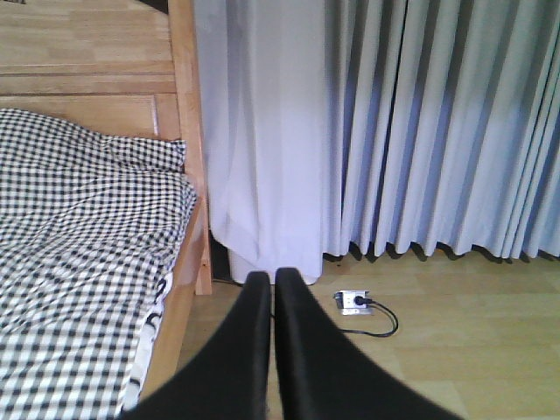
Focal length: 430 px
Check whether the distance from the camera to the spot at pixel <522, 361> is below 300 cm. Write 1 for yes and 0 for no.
1

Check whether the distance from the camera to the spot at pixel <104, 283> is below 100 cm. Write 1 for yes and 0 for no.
1

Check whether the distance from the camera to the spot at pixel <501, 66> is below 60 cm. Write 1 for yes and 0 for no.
0

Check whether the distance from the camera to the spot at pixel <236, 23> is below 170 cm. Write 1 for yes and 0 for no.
1

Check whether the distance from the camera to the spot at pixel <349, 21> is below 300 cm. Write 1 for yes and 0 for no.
1

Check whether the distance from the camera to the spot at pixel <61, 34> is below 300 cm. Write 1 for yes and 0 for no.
1

